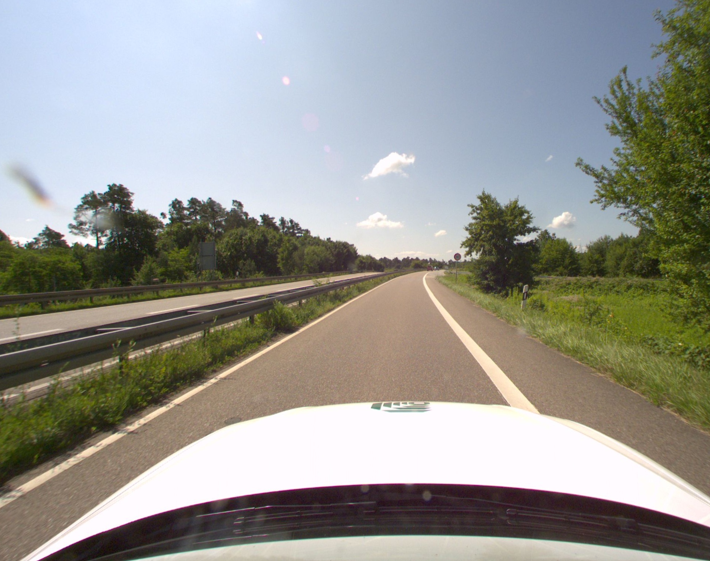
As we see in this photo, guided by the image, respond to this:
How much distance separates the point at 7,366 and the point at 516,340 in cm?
727

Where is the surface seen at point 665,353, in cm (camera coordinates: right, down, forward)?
(515, 119, 544)

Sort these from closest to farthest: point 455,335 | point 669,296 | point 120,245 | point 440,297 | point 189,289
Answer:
1. point 669,296
2. point 455,335
3. point 440,297
4. point 189,289
5. point 120,245

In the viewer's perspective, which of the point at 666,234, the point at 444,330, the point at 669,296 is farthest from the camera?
the point at 444,330

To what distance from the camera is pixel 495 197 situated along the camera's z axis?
21.5 m

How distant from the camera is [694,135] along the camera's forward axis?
439cm

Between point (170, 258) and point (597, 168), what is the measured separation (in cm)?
7295

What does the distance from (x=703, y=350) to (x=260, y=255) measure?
2685 inches

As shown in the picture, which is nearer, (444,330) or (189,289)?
(444,330)

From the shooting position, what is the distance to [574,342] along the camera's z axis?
583 centimetres

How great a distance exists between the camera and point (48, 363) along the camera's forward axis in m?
3.87

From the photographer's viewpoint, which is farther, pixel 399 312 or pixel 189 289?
pixel 189 289

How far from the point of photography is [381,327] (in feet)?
29.5

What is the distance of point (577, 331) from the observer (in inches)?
257

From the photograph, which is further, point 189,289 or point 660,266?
point 189,289

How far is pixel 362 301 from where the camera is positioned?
629 inches

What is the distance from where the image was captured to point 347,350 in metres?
6.67

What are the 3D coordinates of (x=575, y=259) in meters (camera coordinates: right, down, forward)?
(37.49, -3.47, 56.86)

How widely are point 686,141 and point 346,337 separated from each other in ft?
21.9

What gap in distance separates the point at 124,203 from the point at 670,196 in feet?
285

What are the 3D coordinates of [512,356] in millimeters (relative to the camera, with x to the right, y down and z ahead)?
(2659, 1255, 5782)

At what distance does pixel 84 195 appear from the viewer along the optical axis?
7831 cm

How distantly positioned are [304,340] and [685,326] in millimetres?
7112
